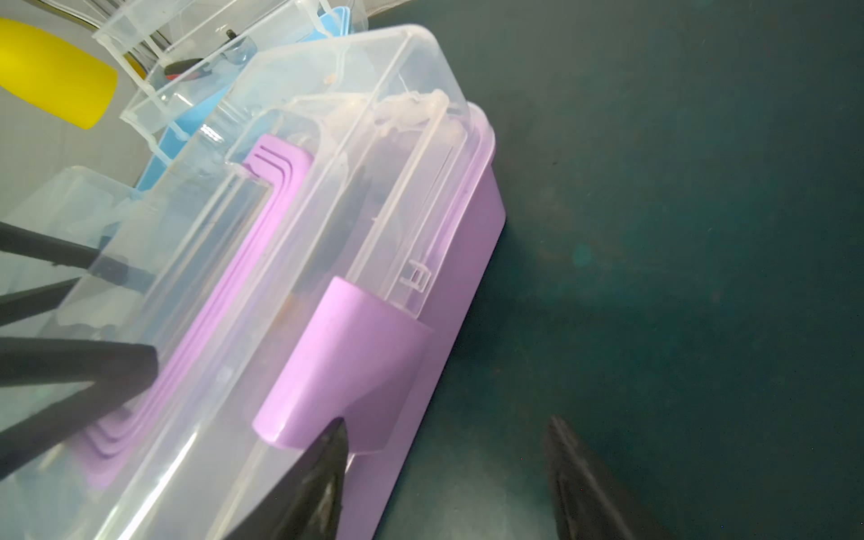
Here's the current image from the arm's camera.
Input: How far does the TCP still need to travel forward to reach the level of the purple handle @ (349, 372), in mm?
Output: About 16 mm.
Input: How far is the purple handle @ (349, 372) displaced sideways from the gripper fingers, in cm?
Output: It comes to 3 cm to the left.
